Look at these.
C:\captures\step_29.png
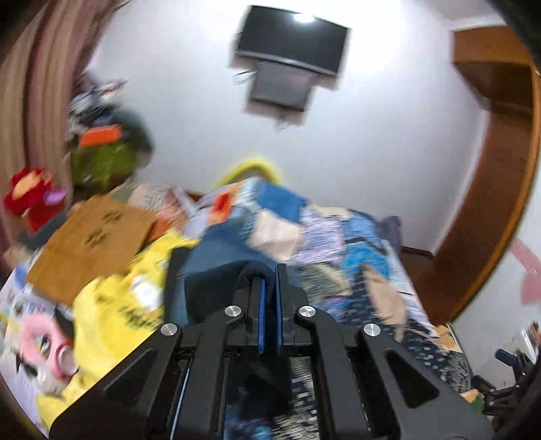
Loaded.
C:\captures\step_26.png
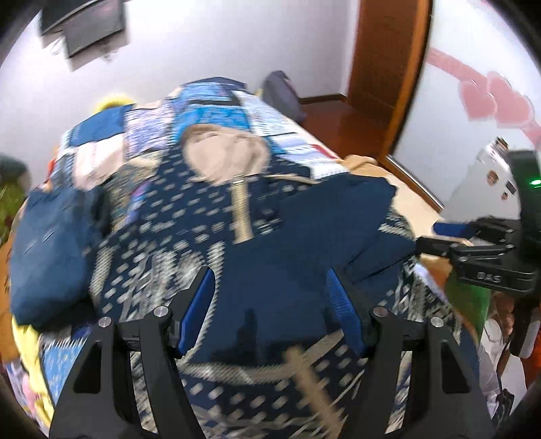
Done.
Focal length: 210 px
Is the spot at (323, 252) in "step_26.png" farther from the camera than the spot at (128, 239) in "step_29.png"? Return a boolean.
False
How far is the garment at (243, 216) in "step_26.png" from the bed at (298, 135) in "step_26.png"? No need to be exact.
0.4 meters
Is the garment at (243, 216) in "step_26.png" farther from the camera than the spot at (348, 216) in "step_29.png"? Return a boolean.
False
